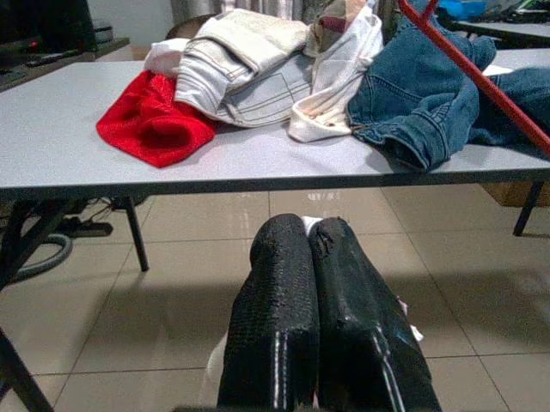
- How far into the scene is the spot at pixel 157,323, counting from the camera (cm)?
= 100.0
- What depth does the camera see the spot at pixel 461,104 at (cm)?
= 35.8
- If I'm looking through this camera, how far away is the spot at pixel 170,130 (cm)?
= 37.2
